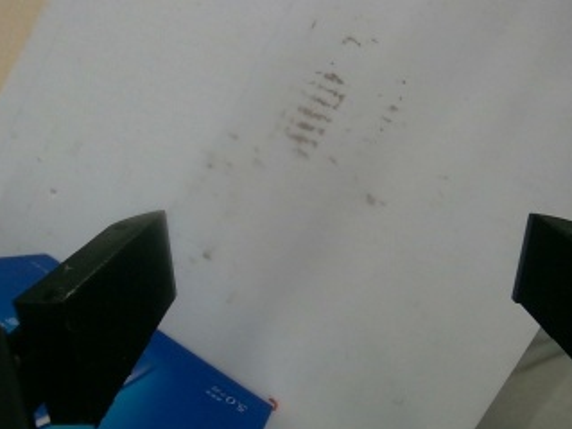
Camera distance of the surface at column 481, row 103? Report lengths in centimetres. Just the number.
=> 29.7
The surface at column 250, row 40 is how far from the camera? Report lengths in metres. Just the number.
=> 0.329
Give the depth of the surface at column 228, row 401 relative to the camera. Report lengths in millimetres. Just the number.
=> 297
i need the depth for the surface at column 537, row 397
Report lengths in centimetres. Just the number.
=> 40.1
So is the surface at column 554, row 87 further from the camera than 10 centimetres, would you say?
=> yes
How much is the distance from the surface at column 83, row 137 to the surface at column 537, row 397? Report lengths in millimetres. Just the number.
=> 524
